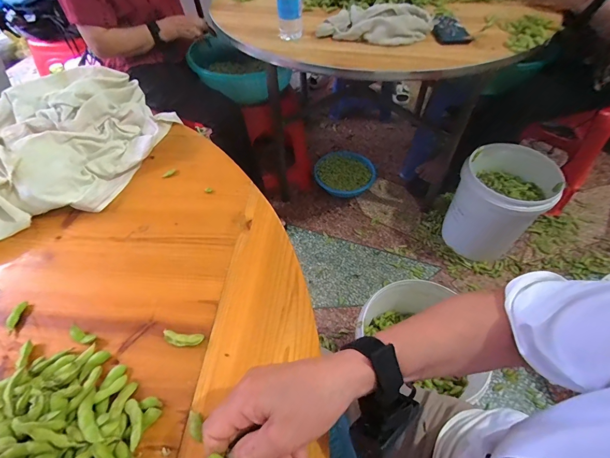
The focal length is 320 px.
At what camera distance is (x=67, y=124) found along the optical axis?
1.654ft

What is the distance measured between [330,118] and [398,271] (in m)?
1.129

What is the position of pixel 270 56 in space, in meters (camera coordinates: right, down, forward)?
(-0.096, -0.472, 0.877)

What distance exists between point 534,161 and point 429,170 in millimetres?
550

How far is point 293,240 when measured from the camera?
53.89 inches

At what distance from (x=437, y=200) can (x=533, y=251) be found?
1.491ft

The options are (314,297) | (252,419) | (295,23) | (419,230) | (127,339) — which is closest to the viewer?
(252,419)

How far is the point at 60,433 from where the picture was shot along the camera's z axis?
0.278 m

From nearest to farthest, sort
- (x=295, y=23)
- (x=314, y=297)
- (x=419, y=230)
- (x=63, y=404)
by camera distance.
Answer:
1. (x=63, y=404)
2. (x=295, y=23)
3. (x=314, y=297)
4. (x=419, y=230)

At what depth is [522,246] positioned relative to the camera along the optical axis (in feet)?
4.661

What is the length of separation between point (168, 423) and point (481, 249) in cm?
134.2

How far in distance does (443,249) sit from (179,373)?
48.81 inches

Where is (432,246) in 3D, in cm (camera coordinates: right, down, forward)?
(54.0, 7.4, 136.2)

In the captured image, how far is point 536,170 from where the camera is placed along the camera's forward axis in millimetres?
1263

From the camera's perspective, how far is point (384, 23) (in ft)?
2.772

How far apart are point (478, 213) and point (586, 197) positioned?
3.239 feet

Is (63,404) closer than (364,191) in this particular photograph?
Yes

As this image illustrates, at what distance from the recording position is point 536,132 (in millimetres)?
1724

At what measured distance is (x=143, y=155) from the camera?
53.8 cm

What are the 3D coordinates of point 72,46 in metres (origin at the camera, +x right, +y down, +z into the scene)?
(-1.122, -0.880, 1.547)

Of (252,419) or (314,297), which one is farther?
(314,297)

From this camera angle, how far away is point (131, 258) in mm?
427
